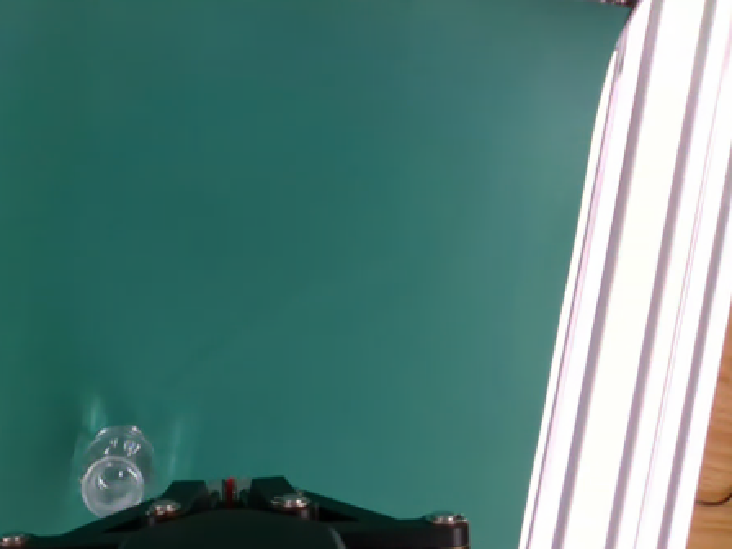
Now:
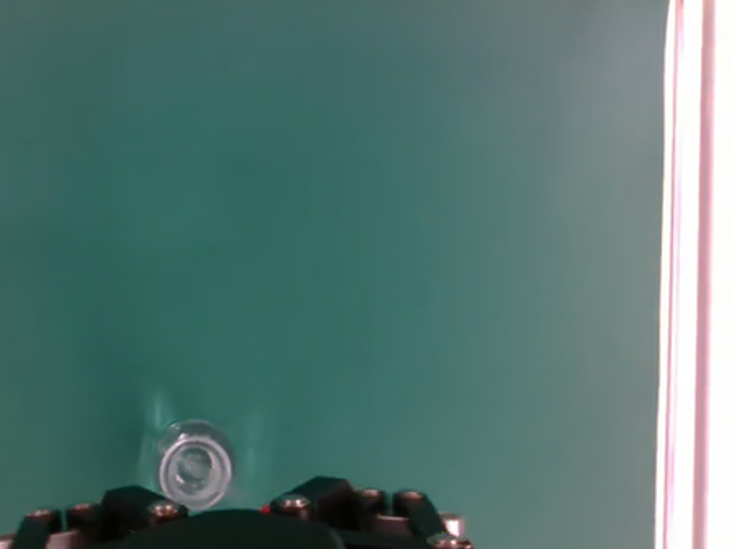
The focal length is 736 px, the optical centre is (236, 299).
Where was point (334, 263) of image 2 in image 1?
[264, 290]
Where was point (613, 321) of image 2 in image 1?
[511, 360]
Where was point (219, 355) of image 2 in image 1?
[152, 367]
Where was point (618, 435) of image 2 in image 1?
[503, 462]
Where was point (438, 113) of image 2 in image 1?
[374, 157]
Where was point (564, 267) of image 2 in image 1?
[473, 308]
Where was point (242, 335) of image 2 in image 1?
[175, 350]
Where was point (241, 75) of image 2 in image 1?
[192, 107]
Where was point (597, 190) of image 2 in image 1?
[511, 240]
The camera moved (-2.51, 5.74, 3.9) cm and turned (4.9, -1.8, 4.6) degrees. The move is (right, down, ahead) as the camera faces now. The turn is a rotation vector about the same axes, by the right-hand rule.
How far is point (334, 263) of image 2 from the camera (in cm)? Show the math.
Same point in image 1: (264, 290)
Lens distortion: small
Corrected for the turn = (264, 290) rotated by (-4.9, 1.8, -4.6) degrees = (289, 350)
Shift in y = 350 - 263 = 87 px
Pixels from centre = 350 - 299 = 51 px
Depth = (focal length · move down - pixels from centre · move ahead) / shift = (736 · 5.74 - 51 · 3.9) / 87 = (4224.64 - 198.9) / 87 = 4025.74 / 87 = 46.3 cm
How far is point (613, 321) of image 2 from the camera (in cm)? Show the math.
Same point in image 1: (511, 360)
Lens distortion: small
Corrected for the turn = (511, 360) rotated by (-4.9, 1.8, -4.6) degrees = (547, 401)
Shift in y = 401 - 321 = 80 px
Pixels from centre = 401 - 299 = 102 px
Depth = (focal length · move down - pixels from centre · move ahead) / shift = (736 · 5.74 - 102 · 3.9) / 80 = (4224.64 - 397.8) / 80 = 3826.84 / 80 = 47.8 cm
